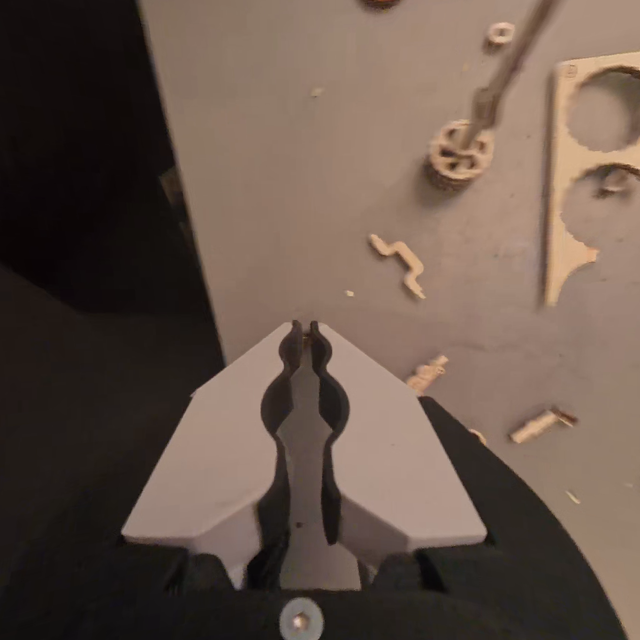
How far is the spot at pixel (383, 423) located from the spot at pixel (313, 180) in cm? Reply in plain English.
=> Measured point to point, the spot at pixel (383, 423) and the spot at pixel (313, 180) are 11.4 centimetres apart.
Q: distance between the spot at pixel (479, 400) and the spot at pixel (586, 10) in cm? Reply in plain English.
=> distance from the spot at pixel (479, 400) to the spot at pixel (586, 10) is roughly 16.0 centimetres
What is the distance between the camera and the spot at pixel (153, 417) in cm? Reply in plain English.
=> The estimated depth of the spot at pixel (153, 417) from the camera is 16.3 centimetres.
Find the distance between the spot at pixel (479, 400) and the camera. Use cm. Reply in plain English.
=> Measured from the camera, the spot at pixel (479, 400) is 15.4 centimetres away.
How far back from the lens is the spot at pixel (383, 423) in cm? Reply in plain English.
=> From the lens, the spot at pixel (383, 423) is about 8.6 centimetres away.
